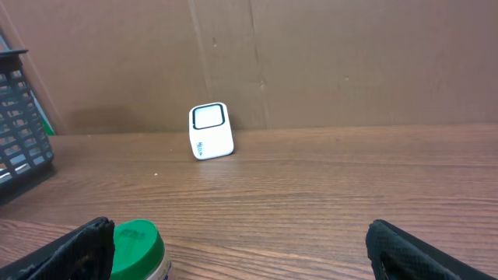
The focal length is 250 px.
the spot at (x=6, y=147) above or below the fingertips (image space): Above
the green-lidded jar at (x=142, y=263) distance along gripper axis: 85 mm
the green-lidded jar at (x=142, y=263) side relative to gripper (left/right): Left
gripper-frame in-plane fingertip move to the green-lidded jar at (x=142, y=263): Left: 93 mm, then down: 123 mm
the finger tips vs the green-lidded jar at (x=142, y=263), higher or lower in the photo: Higher
